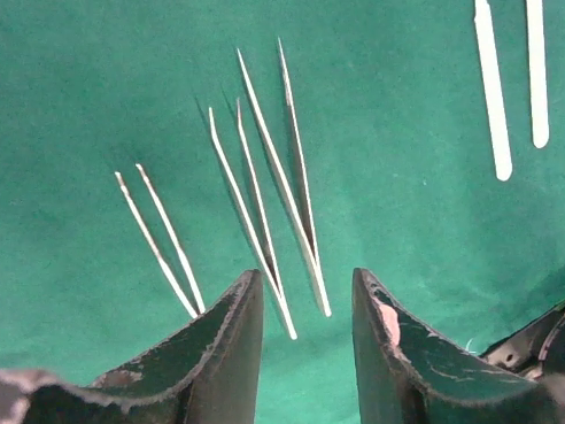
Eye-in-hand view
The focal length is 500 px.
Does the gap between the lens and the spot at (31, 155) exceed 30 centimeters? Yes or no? No.
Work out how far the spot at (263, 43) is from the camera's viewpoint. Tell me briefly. The spot at (263, 43) sits about 19.6 centimeters away.
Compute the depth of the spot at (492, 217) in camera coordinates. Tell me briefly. The spot at (492, 217) sits about 28.1 centimeters away.
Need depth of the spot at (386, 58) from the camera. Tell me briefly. I'd estimate 22.1 centimeters.
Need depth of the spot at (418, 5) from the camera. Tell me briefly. Close to 21.9 centimeters.
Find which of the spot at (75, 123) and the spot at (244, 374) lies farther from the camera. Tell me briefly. The spot at (75, 123), it's more distant.
